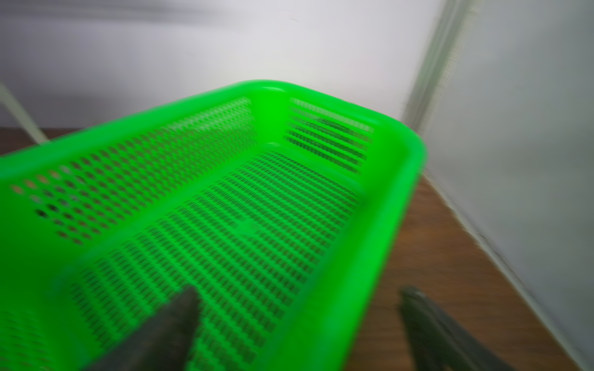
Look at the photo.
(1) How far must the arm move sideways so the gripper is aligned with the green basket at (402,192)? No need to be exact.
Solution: 83 mm to the right.
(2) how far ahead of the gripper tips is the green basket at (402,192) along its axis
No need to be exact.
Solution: 86 mm.
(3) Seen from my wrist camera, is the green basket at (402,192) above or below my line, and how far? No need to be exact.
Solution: 4 mm up.
